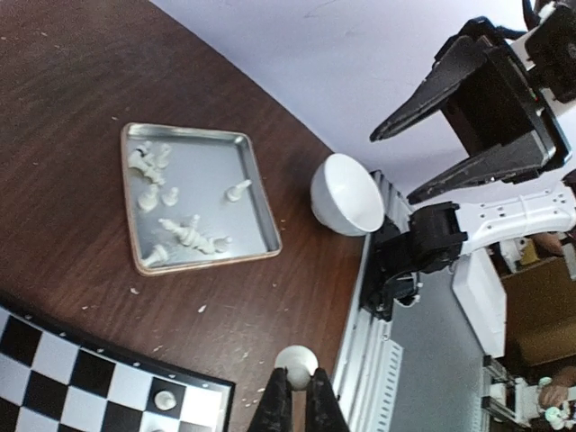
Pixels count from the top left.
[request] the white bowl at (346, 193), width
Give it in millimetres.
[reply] 117 mm.
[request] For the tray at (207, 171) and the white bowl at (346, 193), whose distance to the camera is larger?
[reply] The white bowl.
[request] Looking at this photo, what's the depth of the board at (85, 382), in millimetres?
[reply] 172 mm.
